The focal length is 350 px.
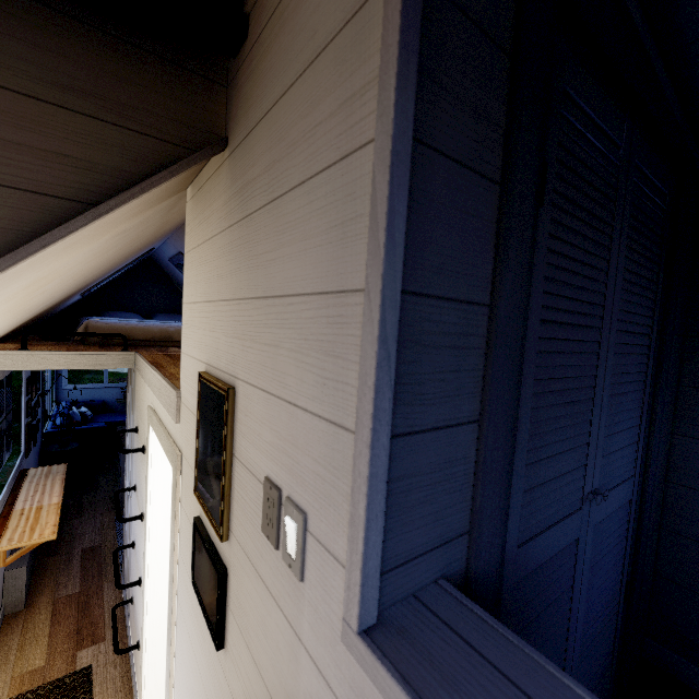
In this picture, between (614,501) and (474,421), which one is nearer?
(474,421)

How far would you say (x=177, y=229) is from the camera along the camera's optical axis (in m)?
3.76

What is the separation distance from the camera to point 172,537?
5.26ft

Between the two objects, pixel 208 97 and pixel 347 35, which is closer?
pixel 347 35

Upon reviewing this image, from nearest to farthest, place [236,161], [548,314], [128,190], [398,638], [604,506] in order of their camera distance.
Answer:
[398,638] < [548,314] < [128,190] < [236,161] < [604,506]

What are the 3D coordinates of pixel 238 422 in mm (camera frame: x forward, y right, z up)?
(965, -306, -201)

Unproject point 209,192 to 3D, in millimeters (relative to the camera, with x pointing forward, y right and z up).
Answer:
(1246, -500, 559)

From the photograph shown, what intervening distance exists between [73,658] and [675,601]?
14.5 feet

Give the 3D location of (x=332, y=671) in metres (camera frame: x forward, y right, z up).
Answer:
(0.58, -0.03, -0.53)

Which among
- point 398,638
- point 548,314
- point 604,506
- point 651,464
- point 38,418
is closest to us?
point 398,638

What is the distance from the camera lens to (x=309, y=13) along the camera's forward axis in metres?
0.68

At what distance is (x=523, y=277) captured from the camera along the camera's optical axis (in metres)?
0.69

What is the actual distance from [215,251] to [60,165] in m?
0.42

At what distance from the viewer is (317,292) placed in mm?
638

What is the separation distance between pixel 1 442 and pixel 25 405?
33.6ft

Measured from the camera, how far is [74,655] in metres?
3.07

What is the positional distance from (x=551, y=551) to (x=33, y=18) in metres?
1.84

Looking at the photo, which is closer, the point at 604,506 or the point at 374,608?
the point at 374,608

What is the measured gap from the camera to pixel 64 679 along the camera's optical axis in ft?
9.40

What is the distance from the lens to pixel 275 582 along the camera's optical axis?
2.50 ft

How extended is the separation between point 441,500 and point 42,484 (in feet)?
16.7

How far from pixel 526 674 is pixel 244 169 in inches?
46.3

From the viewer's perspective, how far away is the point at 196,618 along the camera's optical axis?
131 centimetres
